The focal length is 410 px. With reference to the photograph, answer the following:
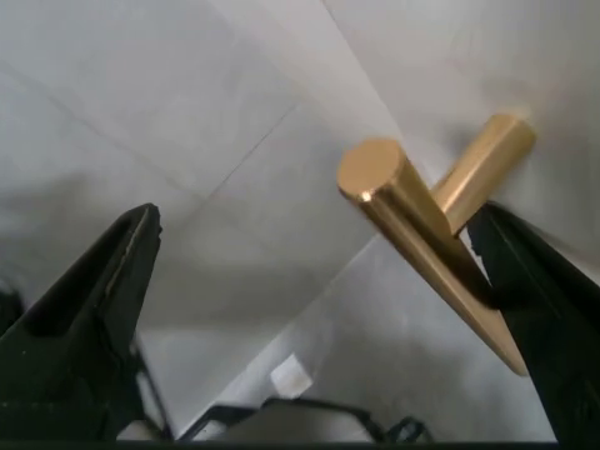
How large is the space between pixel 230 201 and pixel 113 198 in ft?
0.607

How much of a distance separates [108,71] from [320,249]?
49.5cm

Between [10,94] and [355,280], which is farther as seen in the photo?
[355,280]

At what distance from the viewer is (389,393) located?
2.519 ft

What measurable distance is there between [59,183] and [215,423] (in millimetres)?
470

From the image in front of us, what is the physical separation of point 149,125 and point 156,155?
0.047 metres

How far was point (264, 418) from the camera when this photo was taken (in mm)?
683

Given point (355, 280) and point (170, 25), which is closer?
point (170, 25)

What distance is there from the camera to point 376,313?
85.0cm

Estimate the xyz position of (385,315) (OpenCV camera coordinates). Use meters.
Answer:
(0.173, 0.184, 0.836)

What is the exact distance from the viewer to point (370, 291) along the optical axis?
880 millimetres

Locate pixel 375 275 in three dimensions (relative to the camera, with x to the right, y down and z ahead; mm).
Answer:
(162, 108, 885)

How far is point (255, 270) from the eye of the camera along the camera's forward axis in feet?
2.641

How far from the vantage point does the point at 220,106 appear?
1.926ft

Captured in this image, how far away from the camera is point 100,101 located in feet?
1.717

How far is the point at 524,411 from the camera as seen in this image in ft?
2.056
